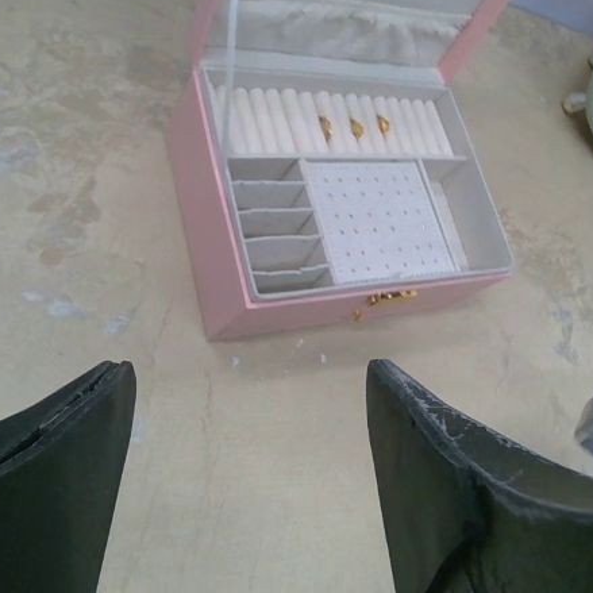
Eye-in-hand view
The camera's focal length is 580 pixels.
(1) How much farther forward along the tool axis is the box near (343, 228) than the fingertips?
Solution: Roughly 211 millimeters ahead of the tips.
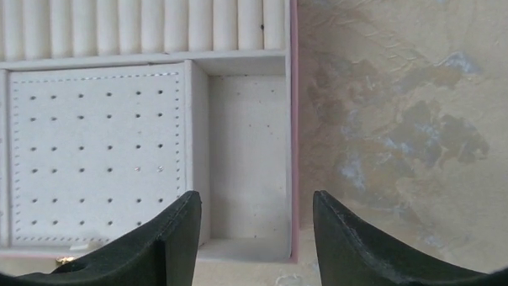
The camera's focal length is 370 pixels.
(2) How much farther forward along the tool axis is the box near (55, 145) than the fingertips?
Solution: Roughly 47 millimeters ahead of the tips.
